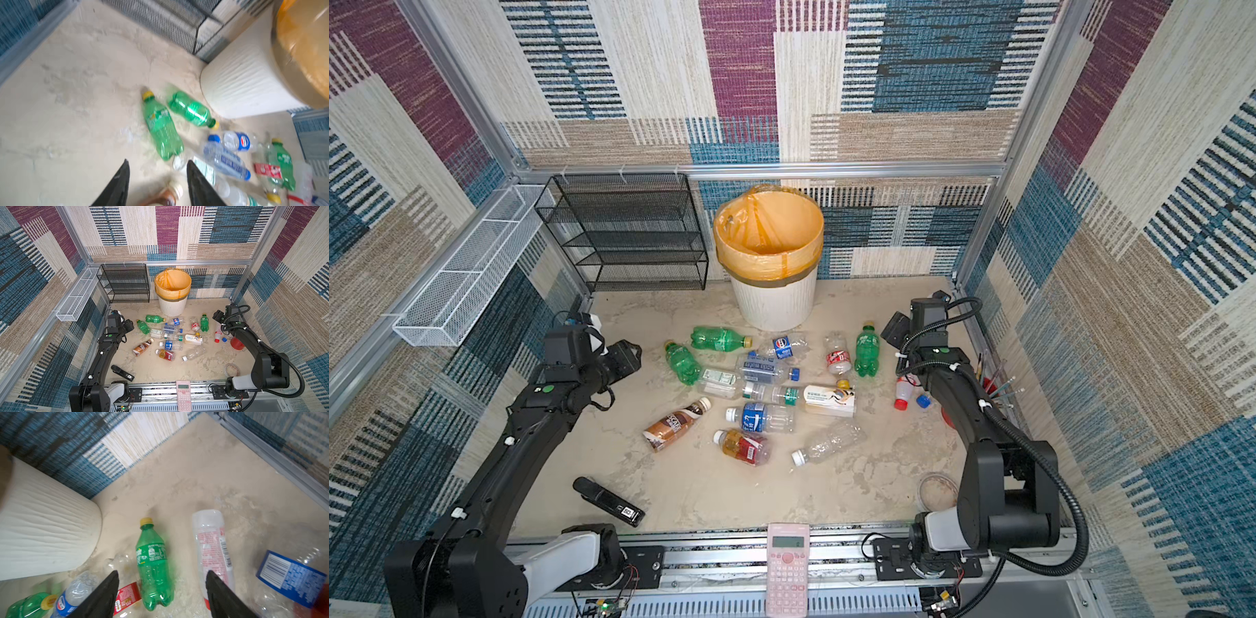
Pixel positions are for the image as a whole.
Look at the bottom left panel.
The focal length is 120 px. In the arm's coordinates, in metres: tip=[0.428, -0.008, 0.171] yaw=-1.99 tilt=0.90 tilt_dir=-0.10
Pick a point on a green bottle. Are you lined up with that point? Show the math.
Green bottle: pixel (154, 567)
Spot straight below the gripper: (191, 569)
Error right in the image ≈ -0.057 m
Error up in the image ≈ 0.005 m
Image right, in the arm's axes = (cos(yaw), sin(yaw)) = (cos(-1.99), sin(-1.99)) = (-0.407, -0.913)
Image up, in the arm's axes = (-sin(yaw), cos(yaw)) = (0.913, -0.407)
Move = error right × image right + error up × image up = -0.057 × (-0.407, -0.913) + 0.005 × (0.913, -0.407) = (0.028, 0.050) m
Target = tip + move = (0.428, -0.008) + (0.028, 0.050) = (0.456, 0.042) m
Length of the move = √(0.028² + 0.050²) = 0.057 m
Lined up (within 0.02 m)? 0.057 ≥ 0.02, so no
